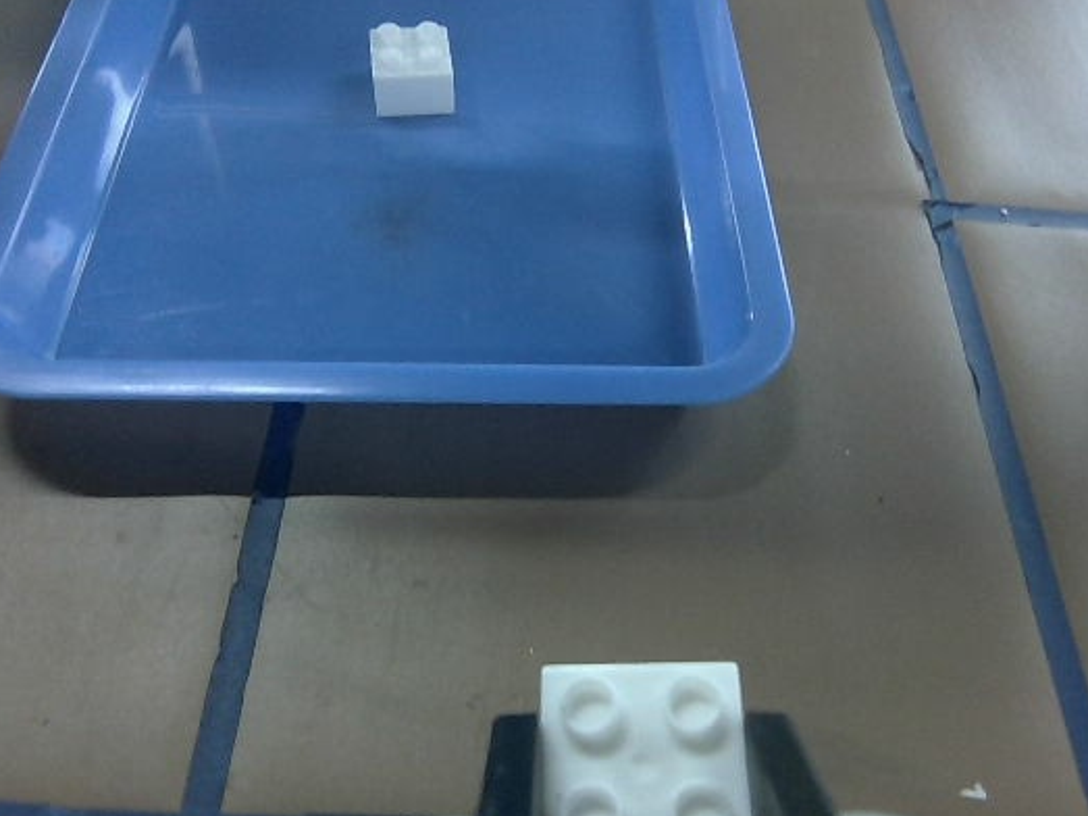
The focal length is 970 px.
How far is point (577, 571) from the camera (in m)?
0.288
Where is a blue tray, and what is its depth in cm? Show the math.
Position in the image: (206, 223)
Edge pixels: (3, 165), (760, 165)
Size in the image = 760 - 3 = 757 px
Real size ≈ 26.3 cm
Distance from the camera = focal length * real size / size in the image = 970 * 26.3 / 757 = 33.7 cm
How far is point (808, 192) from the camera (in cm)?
39.1
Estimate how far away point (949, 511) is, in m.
0.309
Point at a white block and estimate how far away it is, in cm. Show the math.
Position in the image: (410, 57)
Edge pixels: (410, 28), (414, 116)
Size in the image = sqrt((414 - 410)^2 + (116 - 28)^2) = 88 px
Real size ≈ 3.7 cm
Distance from the camera = focal length * real size / size in the image = 970 * 3.7 / 88 = 40.8 cm
